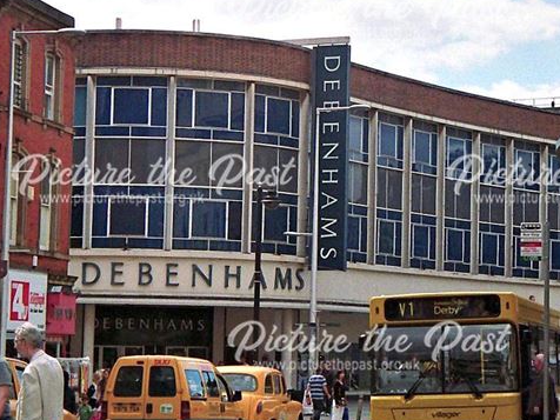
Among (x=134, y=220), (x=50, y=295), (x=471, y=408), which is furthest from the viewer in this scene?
(x=134, y=220)

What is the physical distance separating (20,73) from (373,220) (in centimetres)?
2458

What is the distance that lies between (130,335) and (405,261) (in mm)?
12985

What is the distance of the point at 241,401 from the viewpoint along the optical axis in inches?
1302

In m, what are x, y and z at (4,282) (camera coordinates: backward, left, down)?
(-36.04, 6.33, 1.67)

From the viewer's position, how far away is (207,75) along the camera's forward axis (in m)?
59.8

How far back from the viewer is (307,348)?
2328 inches

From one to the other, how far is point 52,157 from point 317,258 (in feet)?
52.6

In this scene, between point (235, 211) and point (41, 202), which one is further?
point (235, 211)

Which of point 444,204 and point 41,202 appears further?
point 444,204

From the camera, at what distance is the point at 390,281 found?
2548 inches

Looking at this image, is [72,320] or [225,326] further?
[225,326]

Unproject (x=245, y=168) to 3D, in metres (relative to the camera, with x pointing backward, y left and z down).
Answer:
(-60.04, 1.34, -1.60)

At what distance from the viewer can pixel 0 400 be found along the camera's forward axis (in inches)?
531

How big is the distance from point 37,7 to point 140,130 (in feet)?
56.6

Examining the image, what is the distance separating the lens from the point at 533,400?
83.6 feet

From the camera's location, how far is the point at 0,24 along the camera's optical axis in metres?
40.5

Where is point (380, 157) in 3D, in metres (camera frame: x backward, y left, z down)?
(-64.65, -4.21, -2.22)

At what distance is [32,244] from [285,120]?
19.4 meters

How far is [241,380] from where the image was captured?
1351 inches

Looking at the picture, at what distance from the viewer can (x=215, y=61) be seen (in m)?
60.1

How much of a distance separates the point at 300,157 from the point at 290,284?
5.21 metres

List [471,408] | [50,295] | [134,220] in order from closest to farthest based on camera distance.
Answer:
[471,408] < [50,295] < [134,220]
